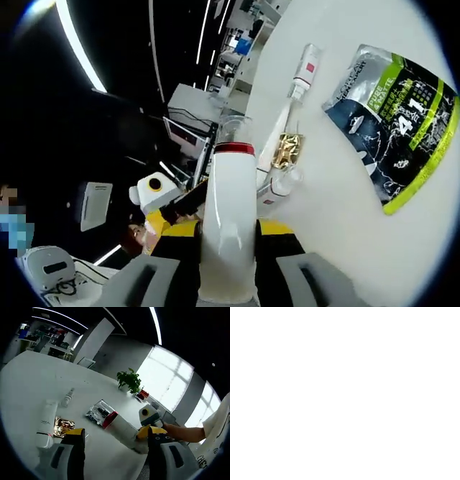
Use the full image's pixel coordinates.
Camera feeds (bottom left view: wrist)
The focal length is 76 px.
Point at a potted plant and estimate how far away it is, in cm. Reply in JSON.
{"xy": [129, 380], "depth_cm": 97.5}
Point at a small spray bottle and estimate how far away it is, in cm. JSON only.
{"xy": [66, 398], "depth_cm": 23.7}
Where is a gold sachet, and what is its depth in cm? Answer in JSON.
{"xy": [63, 426], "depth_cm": 15.7}
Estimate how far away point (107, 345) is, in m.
3.22
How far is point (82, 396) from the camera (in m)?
0.36
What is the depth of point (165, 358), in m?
2.06
